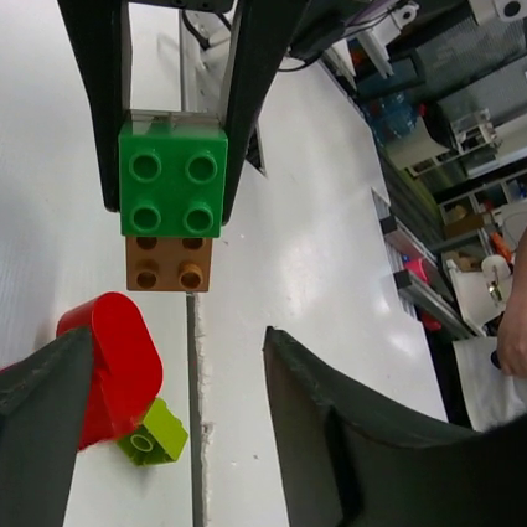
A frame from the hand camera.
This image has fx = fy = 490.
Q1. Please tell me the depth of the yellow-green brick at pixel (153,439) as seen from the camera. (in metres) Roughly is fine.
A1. 0.26

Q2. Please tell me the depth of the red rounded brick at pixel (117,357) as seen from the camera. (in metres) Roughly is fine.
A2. 0.26

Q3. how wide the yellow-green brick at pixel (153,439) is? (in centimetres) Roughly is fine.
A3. 4

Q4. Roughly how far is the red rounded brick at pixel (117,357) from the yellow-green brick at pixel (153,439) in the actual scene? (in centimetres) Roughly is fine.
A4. 5

